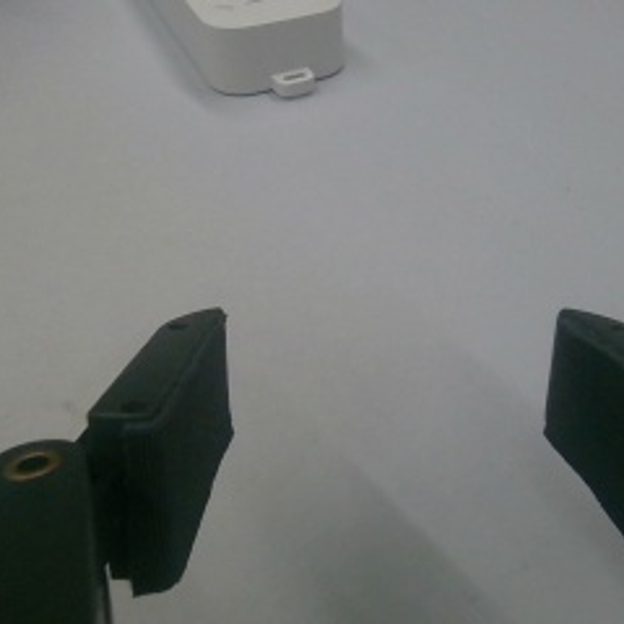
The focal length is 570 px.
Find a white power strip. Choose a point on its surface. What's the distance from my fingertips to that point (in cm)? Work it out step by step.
Where the fingertips would meet: at (371, 344), depth ≈ 11.2 cm
White power strip: at (263, 45), depth ≈ 24.8 cm
Ahead = object depth - fingertip depth = 24.8 - 11.2 = 13.6 cm
Right of the fingertips ≈ -3.6 cm
Down from the fingertips ≈ -12.4 cm
Distance = sqrt(ahead^2 + right^2 + down^2) = sqrt(13.6^2 + (-3.6)^2 + (-12.4)^2) = 18.8 cm
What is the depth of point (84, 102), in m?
0.258
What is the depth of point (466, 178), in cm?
22.2
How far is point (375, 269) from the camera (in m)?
0.189
